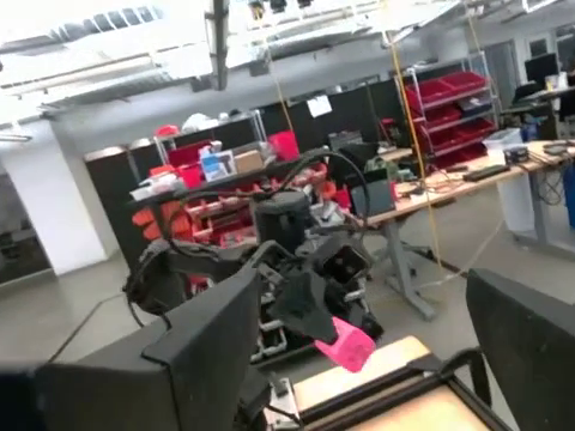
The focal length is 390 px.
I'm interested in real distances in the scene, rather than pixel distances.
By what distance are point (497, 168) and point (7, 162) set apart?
5.693 meters

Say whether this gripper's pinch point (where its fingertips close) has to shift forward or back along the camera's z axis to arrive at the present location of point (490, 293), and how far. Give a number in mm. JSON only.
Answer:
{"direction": "back", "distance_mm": 20}

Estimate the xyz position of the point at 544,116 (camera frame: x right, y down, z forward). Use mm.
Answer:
(3210, -1239, 4489)

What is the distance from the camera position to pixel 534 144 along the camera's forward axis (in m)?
2.779

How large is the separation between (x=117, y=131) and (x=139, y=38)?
175.7 cm

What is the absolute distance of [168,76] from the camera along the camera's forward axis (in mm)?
4863

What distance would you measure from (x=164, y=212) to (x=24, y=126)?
12.565ft

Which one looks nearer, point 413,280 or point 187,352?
point 187,352

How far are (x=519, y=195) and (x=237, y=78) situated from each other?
12.574 feet

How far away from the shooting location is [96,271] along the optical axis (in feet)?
18.342

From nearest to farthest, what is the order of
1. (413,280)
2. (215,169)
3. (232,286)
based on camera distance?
(232,286) → (215,169) → (413,280)

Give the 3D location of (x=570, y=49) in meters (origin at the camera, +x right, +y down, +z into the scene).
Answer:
(3.997, -2.349, 5.022)

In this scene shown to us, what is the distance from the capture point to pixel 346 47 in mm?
5242

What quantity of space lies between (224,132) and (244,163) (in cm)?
164.2

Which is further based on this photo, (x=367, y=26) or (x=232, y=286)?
(x=367, y=26)

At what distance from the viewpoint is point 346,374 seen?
823 mm

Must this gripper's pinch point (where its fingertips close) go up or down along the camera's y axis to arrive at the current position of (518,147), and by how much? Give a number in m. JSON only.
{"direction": "up", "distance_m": 0.488}

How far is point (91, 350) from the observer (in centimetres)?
340.3

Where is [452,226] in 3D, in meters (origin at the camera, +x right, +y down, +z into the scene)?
(1.726, 0.118, 3.873)

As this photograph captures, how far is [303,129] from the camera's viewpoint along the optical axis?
510.8 centimetres

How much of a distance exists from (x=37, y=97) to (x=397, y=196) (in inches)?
178.82

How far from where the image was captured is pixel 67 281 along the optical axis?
5.498 metres

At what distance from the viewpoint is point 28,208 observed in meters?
5.337

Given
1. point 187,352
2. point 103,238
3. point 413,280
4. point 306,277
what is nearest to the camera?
point 187,352

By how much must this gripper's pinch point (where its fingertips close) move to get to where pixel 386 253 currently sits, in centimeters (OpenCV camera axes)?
(87.0, 31.8, 327.4)

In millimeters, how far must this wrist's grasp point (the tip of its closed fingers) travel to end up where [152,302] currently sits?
615

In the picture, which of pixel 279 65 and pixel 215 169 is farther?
pixel 279 65
